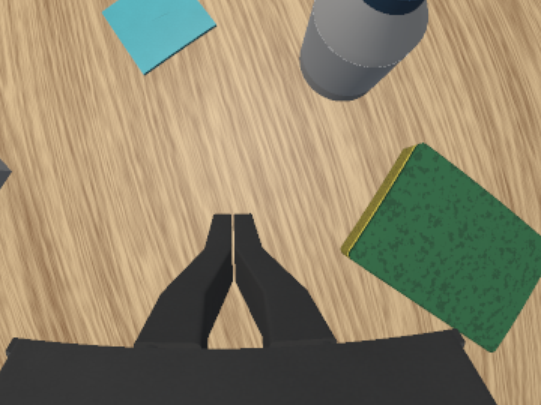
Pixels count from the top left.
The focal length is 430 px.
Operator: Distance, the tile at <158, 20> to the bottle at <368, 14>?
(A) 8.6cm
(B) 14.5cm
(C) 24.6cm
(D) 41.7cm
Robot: (B) 14.5cm
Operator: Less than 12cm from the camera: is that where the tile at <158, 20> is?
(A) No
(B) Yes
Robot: (A) No
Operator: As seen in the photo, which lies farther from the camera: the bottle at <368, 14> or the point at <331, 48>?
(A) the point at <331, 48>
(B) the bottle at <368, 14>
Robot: (A) the point at <331, 48>
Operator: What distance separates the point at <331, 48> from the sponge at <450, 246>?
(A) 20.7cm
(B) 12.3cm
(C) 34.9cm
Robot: (B) 12.3cm
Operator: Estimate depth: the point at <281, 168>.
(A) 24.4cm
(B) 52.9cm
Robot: (A) 24.4cm
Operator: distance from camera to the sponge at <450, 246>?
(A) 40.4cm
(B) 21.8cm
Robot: (B) 21.8cm
